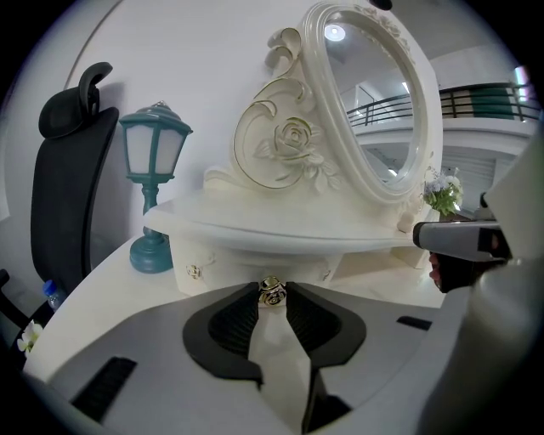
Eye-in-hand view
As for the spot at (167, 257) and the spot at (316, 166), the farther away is the spot at (316, 166).
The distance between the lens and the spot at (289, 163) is 0.185 m.
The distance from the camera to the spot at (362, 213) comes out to 0.263 m.
